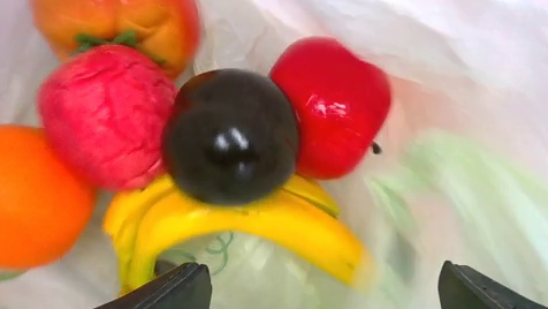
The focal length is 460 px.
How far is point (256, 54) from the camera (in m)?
0.309
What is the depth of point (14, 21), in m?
0.270
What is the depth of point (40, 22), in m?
0.216
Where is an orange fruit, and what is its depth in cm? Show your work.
Location: (25, 208)
Endpoints: (27, 127), (27, 268)
Size in pixels = 268 - 127 = 141 px
Real size ~ 7.3 cm
Distance = focal length * real size / size in pixels = 460 * 7.3 / 141 = 23.8 cm
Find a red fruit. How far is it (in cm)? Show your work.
Location: (339, 92)
Endpoints: (318, 37), (354, 167)
Size in pixels = sqrt((354 - 318)**2 + (167 - 37)**2) = 135 px
Real size ~ 7.4 cm
Distance = focal length * real size / size in pixels = 460 * 7.4 / 135 = 25.2 cm
